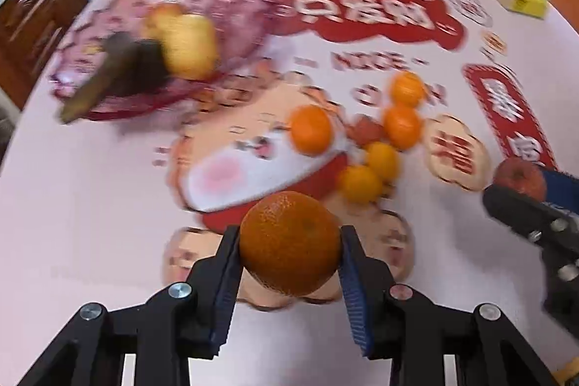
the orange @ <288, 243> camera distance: 9.8 cm
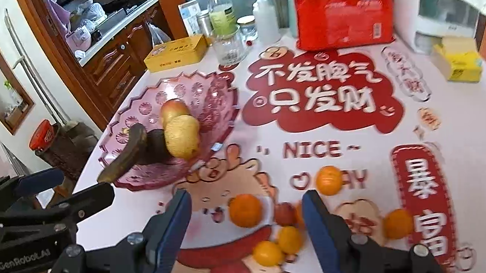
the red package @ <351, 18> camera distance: 45.5 cm
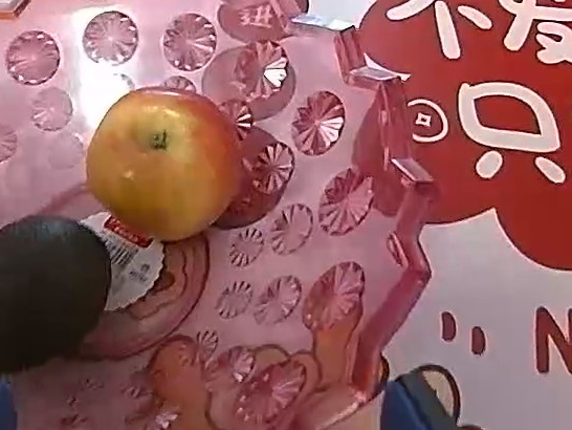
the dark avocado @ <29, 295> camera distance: 24.0 cm
